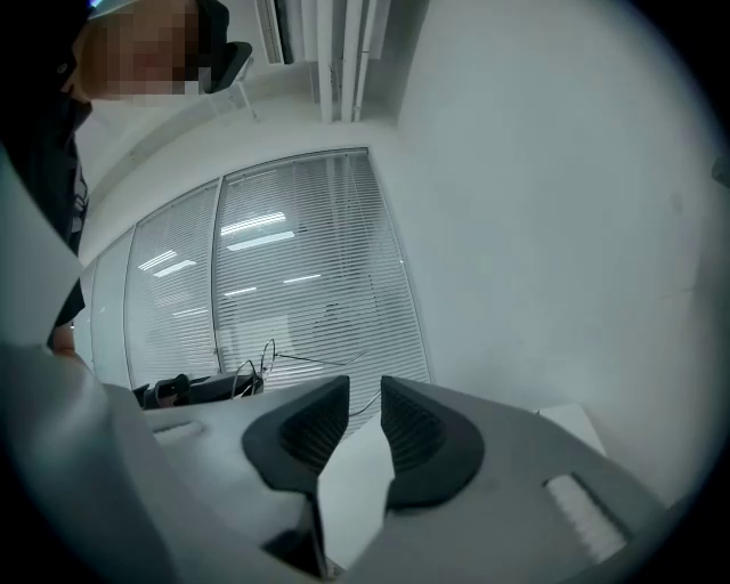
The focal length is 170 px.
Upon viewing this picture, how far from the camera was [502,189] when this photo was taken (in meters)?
0.494

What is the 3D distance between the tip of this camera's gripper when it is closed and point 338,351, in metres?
0.754

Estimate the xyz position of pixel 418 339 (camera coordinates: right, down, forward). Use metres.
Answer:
(0.278, 0.267, 0.853)

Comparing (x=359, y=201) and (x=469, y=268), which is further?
(x=359, y=201)

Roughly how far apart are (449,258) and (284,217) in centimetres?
97.6

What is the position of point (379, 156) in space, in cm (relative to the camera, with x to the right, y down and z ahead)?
(10.2, -90.8, 102.0)

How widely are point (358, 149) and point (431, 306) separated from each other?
3.888 ft

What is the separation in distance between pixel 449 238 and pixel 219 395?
1.033m

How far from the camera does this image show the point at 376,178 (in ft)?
3.329

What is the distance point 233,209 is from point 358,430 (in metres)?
1.418

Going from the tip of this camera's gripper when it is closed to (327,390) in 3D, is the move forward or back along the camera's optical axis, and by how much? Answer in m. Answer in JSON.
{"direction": "back", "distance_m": 0.025}

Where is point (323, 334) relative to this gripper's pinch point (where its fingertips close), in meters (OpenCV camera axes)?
(-0.194, 0.176, 0.708)

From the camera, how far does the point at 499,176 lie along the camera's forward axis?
48.6 centimetres

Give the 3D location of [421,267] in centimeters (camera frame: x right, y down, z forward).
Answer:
(30.5, -11.0, 89.3)

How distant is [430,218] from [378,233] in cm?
33.6

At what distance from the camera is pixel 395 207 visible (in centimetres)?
95.0

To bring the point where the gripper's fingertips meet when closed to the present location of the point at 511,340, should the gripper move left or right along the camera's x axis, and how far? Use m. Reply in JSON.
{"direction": "right", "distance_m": 0.605}

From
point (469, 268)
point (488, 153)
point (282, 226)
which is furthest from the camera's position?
point (282, 226)

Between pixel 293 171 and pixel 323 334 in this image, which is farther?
pixel 293 171

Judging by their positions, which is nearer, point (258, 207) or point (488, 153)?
point (488, 153)

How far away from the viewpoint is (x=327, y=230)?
0.928 m

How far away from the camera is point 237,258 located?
2.773 feet

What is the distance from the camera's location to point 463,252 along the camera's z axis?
0.786m

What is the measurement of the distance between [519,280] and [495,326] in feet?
0.783

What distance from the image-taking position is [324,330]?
32.26 inches

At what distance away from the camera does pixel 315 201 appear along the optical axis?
0.961 meters

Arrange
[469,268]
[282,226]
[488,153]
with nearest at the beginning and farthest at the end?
[488,153]
[469,268]
[282,226]
